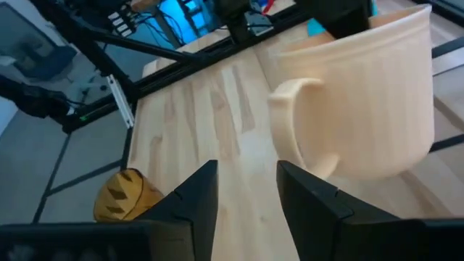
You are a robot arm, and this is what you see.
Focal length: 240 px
Question: Is the gripper lined up with the mug seen at 351,102 to within 32 mm? Return a boolean.
Answer: False

Question: Is the gripper lined up with the handle seen at 283,98 to within 20 mm? Return a boolean.
Answer: False

Question: How deep is the mug seen at 351,102 relative to the fingertips, in the gripper's pointing direction in mm?
Answer: 19

Question: Tell me the along-axis distance from the gripper's tips to the handle seen at 283,98. Report lengths in mm.
Answer: 11

